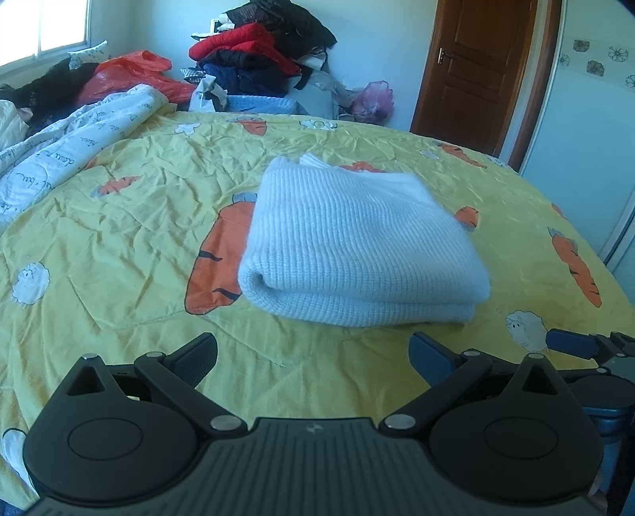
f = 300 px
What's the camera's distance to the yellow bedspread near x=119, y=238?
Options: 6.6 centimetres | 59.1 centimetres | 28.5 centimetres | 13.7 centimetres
28.5 centimetres
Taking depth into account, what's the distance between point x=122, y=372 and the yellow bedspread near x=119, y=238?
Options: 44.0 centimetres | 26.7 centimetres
26.7 centimetres
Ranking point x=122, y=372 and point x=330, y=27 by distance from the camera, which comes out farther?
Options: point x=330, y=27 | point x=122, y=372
point x=330, y=27
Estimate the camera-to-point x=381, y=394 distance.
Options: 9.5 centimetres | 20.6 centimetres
20.6 centimetres
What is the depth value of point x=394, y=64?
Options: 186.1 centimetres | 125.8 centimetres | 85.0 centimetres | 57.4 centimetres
186.1 centimetres
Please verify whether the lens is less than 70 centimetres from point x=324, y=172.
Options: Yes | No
Yes
